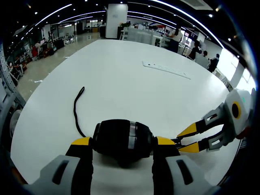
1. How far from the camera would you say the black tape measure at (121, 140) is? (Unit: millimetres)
79 millimetres
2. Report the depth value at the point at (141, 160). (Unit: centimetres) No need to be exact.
13 centimetres
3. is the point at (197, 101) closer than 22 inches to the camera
yes
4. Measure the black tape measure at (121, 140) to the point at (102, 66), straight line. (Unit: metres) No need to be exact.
0.32 metres
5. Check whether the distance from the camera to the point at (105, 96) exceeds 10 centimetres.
yes
